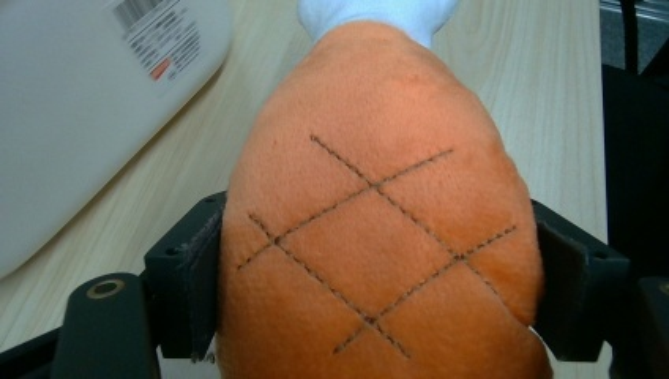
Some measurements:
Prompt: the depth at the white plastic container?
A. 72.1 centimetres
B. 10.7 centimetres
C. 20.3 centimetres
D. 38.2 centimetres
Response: B

